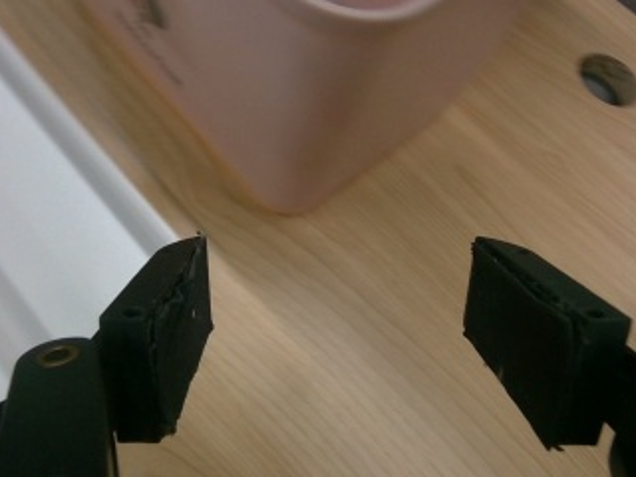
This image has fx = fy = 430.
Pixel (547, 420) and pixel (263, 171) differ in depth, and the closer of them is pixel (547, 420).
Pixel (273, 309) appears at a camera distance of 0.203 m.
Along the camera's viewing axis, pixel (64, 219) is 0.200 m out.
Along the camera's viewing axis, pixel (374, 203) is 0.237 m out.
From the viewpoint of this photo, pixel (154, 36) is 0.205 m away.
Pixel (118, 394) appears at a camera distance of 0.068 m.
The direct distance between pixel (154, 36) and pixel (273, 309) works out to 0.143 m.
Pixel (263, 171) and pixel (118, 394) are 0.149 m apart.
